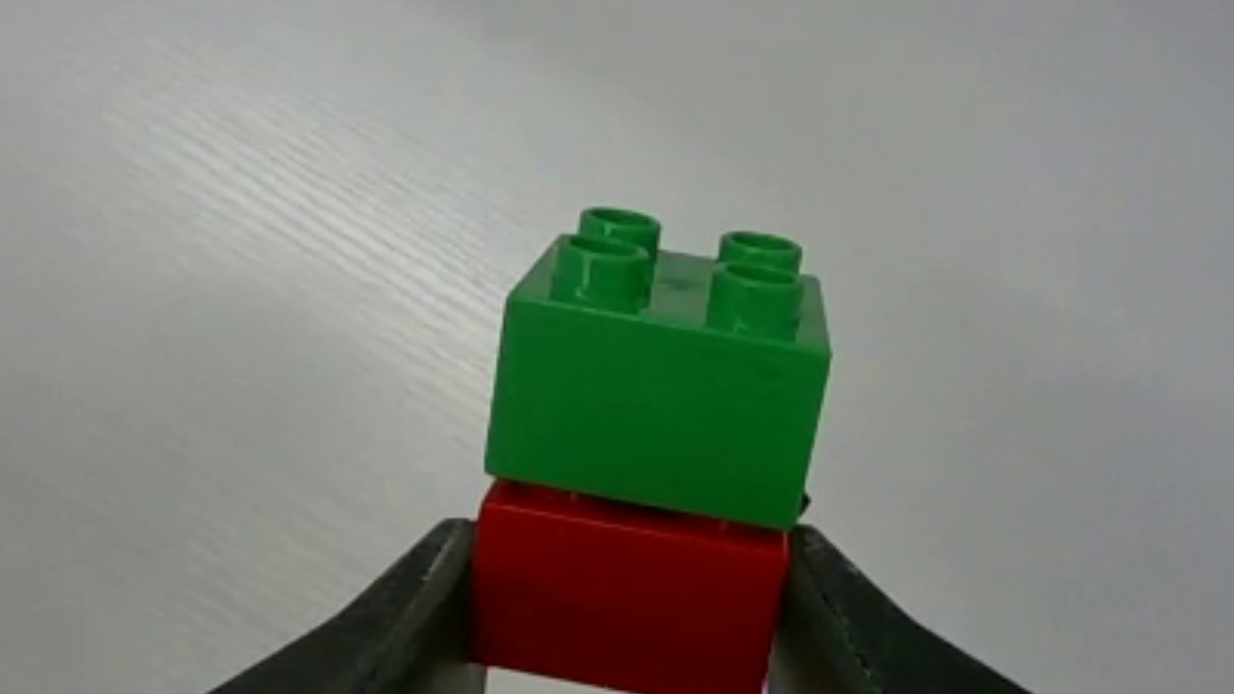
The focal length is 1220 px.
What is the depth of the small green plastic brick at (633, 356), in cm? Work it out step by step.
Physical size ≈ 3.2 cm
Opposite edges: (504, 334), (823, 390)
Apparent size = √((823 − 504)² + (390 − 334)²) = 324 px
Depth = focal length × physical size ÷ apparent size = 1220 × 3.2 ÷ 324 = 12.0 cm
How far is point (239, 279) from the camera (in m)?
0.31
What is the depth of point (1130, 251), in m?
0.32
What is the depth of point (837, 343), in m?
0.31
